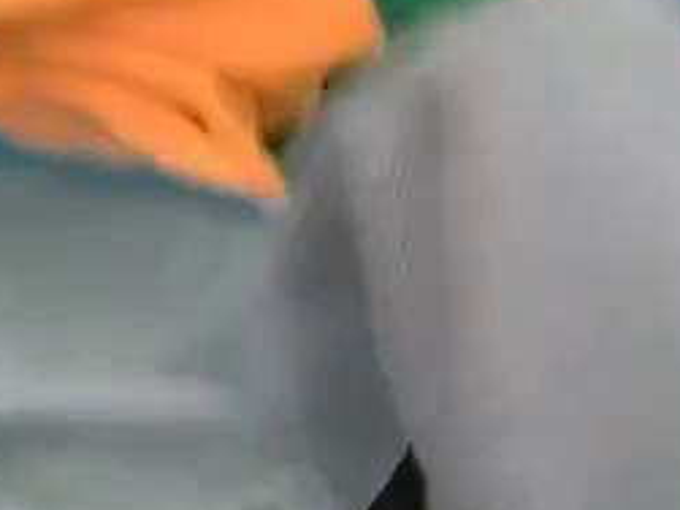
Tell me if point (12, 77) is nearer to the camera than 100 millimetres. Nope.
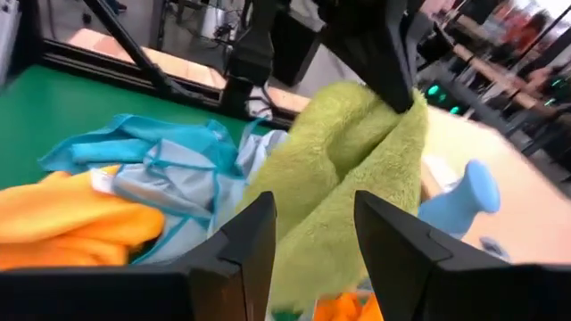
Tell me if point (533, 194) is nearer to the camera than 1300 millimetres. Yep.
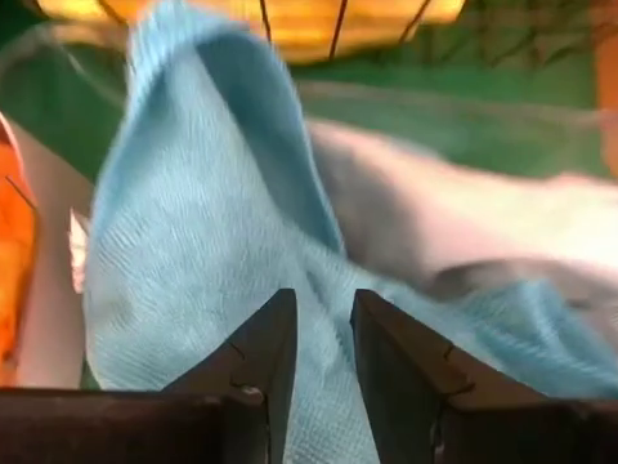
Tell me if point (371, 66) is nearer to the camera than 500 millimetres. Yep.
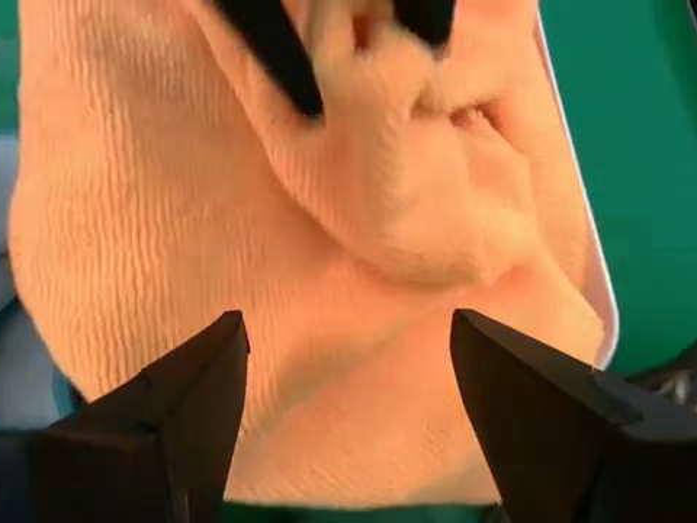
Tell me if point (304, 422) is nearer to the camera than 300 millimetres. Yep.
